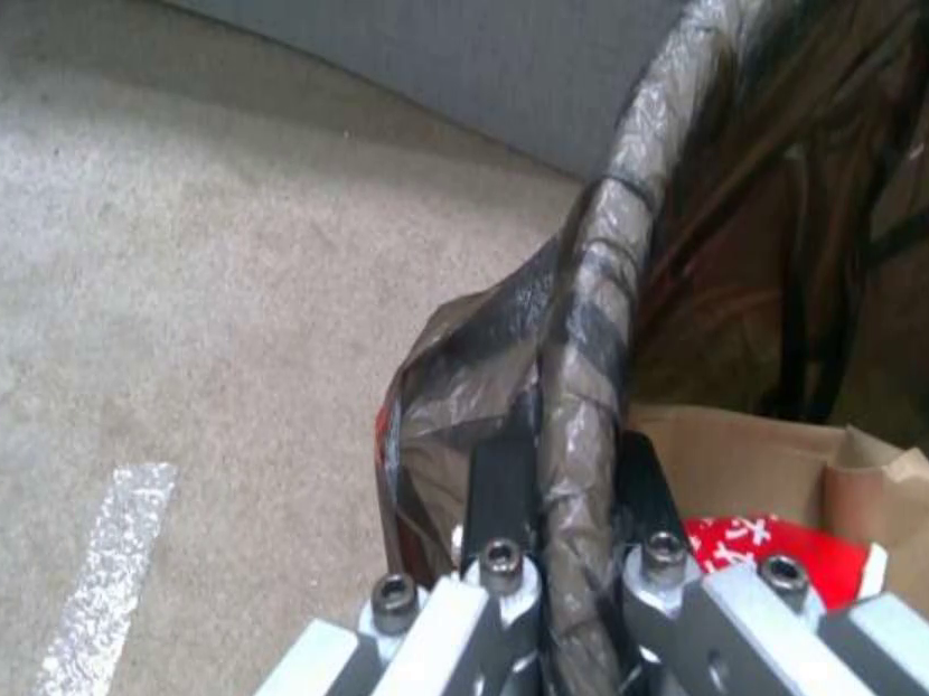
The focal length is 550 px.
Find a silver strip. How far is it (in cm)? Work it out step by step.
Pixel: (81, 627)
Edges: (59, 627), (122, 649)
Span in pixels = sqrt((122 - 59)^2 + (649 - 627)^2) = 67 px
True span: about 4.6 cm
Depth = focal length * true span / span in pixels = 550 * 4.6 / 67 = 37.8 cm
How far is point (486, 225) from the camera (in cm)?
59.5
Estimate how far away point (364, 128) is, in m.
0.61
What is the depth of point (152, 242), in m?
0.52
